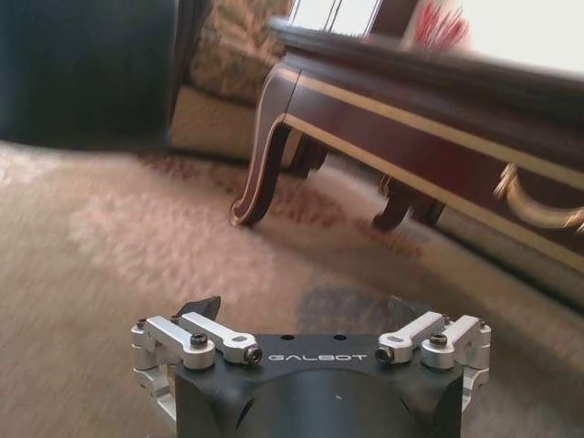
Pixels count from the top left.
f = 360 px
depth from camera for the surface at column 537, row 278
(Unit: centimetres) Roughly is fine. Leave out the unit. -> 144
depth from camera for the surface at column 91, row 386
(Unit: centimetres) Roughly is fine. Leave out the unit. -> 42
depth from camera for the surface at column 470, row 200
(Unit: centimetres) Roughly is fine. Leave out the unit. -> 54
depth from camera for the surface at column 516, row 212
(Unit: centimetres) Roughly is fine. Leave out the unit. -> 49
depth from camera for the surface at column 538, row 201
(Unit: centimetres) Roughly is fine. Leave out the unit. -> 47
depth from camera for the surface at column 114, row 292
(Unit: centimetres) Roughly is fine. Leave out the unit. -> 58
